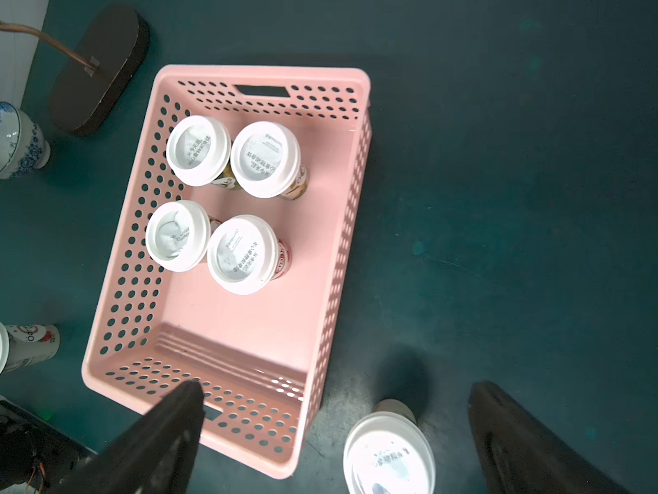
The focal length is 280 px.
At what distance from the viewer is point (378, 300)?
307 millimetres

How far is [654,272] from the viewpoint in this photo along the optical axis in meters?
0.247

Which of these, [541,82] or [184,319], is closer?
[541,82]

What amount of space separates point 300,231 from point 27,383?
1.611 ft

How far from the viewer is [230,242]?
27.7 centimetres

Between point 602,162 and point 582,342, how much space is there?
0.161 m

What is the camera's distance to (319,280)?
325mm

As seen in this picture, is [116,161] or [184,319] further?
[116,161]

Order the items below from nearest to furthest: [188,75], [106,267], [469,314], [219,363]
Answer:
[469,314] → [188,75] → [219,363] → [106,267]

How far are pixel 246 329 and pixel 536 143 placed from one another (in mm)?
374

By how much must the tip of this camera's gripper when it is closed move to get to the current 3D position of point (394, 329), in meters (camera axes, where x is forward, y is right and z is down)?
(0.204, 0.070, 0.034)

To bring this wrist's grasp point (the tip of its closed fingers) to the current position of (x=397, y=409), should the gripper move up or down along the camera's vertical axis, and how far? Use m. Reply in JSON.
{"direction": "down", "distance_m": 0.099}

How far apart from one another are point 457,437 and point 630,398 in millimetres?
149

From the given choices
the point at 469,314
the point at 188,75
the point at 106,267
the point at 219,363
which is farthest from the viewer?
the point at 106,267

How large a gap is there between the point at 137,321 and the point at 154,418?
339 millimetres

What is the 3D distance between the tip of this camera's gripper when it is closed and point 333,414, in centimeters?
24.3

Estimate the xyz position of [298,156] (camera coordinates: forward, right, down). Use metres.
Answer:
(0.278, -0.030, -0.085)

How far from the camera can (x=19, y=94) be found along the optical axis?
1.732 feet

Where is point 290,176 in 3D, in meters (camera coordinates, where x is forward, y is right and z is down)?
(0.274, -0.038, -0.065)

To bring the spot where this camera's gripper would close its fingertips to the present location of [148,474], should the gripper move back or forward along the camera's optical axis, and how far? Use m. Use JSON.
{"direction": "back", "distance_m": 0.023}

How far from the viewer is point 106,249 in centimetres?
42.4

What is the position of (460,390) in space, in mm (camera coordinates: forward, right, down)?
(277, 131, 132)

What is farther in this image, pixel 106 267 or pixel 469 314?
pixel 106 267

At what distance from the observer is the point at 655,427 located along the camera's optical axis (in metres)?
0.236

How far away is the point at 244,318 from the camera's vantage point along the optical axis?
0.346m

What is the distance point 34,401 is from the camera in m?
0.423

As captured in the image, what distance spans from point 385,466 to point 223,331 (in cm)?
22.9
